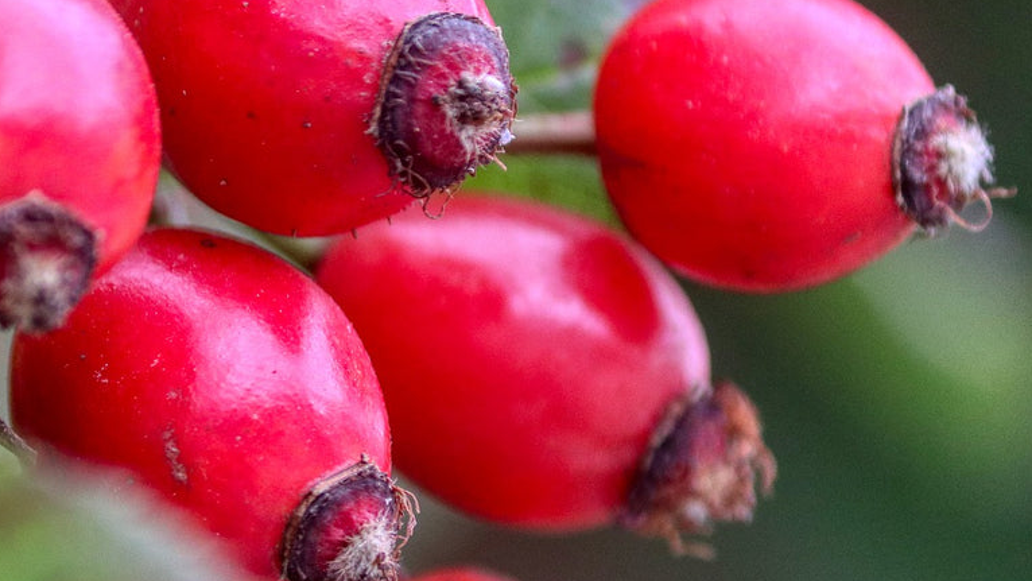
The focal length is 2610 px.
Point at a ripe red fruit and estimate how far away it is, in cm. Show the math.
Position in the image: (547, 371)
Edges: (337, 243), (753, 503)
Size in the image = √((753 - 337)² + (503 - 243)²) = 491 px
Real size ≈ 2.1 cm
Depth = focal length × real size / size in the image = 2610 × 2.1 / 491 = 11.2 cm
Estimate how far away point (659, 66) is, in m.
0.11
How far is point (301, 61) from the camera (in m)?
0.10
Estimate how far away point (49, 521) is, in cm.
7.7
